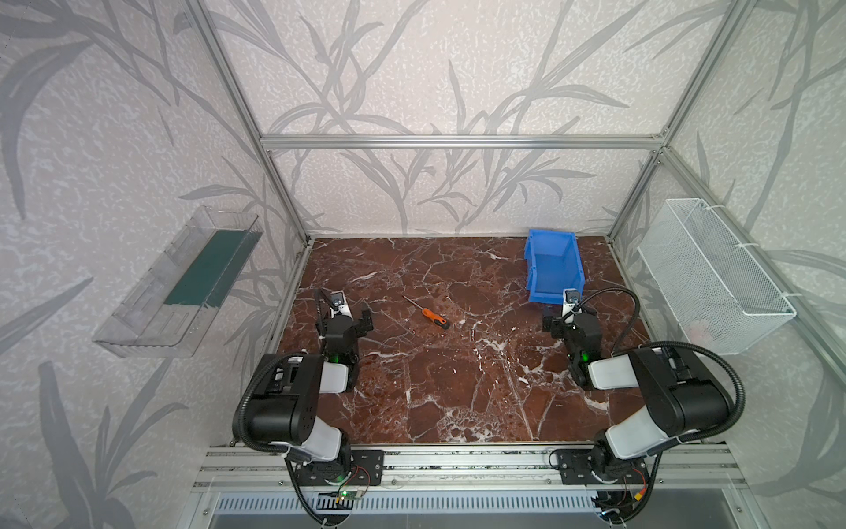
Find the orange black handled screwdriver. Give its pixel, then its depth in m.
(436, 319), 0.979 m
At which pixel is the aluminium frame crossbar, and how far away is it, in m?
(651, 142), 0.960 m
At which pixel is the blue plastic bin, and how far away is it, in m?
(553, 263), 1.148 m
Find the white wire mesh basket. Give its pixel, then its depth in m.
(717, 296), 0.656 m
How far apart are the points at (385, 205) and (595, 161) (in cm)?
72.1
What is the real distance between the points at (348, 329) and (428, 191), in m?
0.592
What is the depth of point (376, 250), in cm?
121.0
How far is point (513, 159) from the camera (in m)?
1.039
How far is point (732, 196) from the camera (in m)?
0.774
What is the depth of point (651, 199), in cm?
106.8
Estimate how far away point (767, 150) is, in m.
0.689
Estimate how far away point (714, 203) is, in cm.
80.0
